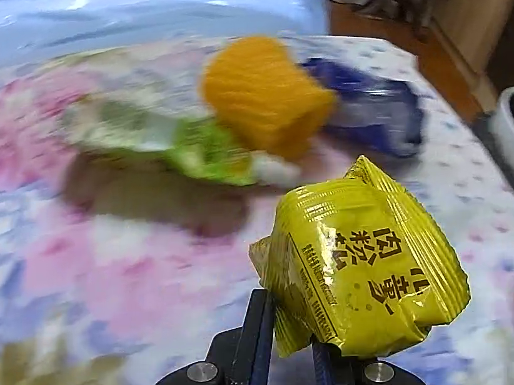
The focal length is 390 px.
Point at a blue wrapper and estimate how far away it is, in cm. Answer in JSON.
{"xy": [380, 114], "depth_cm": 23.4}
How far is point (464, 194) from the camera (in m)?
0.25
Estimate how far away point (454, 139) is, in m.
0.29
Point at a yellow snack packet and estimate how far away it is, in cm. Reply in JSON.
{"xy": [359, 270], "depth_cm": 8.7}
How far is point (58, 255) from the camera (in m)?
0.18
